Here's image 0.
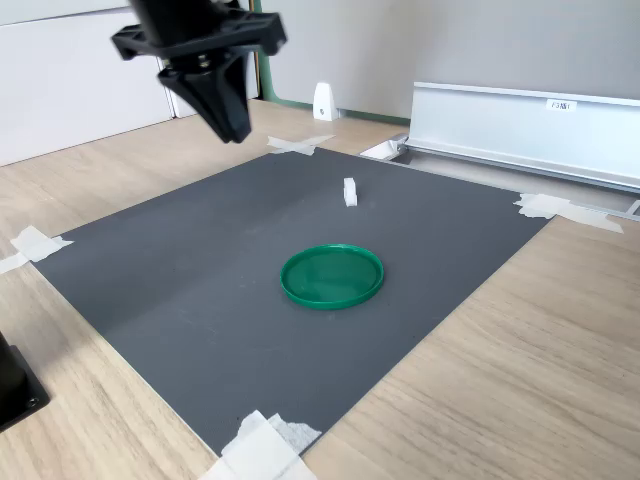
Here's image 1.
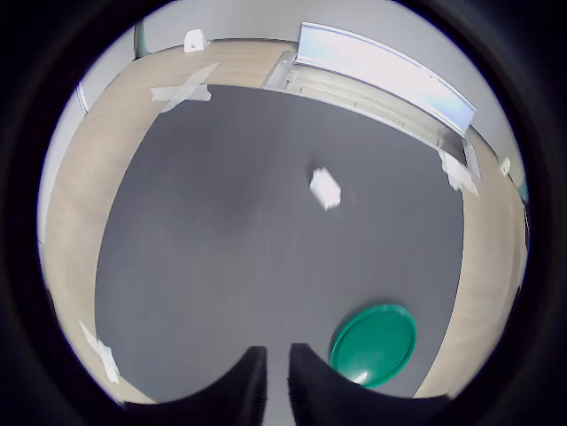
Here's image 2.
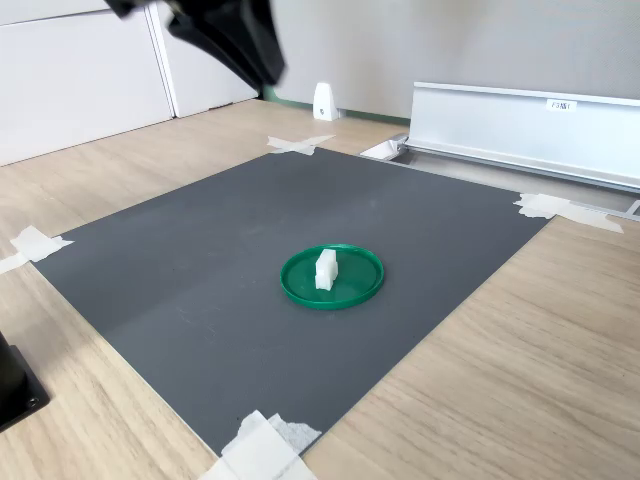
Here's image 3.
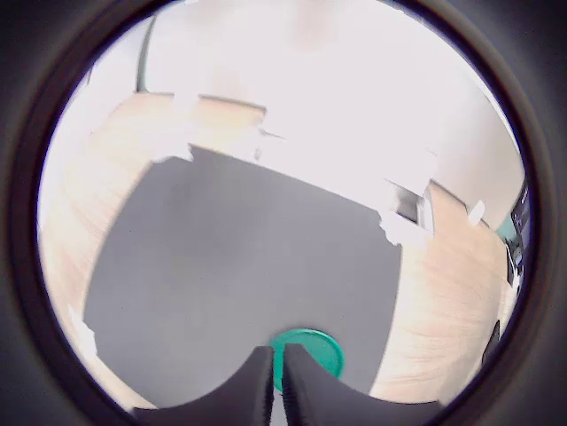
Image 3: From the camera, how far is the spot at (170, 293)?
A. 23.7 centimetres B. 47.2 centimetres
A

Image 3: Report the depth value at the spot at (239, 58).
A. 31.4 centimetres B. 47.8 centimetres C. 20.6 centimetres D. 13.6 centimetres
A

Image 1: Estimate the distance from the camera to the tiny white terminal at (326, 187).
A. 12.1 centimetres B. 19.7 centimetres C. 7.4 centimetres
B

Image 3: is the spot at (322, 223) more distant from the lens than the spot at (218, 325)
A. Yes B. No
A

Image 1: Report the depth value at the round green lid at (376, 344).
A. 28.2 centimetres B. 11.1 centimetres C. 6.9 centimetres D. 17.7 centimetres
D

